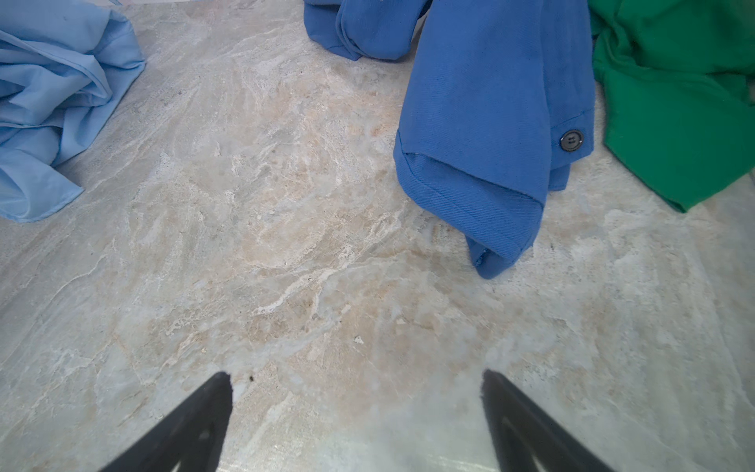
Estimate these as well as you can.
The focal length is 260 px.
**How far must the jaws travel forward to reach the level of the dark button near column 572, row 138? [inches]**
8.5

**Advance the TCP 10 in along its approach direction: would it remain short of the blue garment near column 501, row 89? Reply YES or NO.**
NO.

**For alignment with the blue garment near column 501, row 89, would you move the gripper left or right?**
right

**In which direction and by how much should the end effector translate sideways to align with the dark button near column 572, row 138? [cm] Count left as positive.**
-21.7

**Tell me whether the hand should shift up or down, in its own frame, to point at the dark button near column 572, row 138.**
up

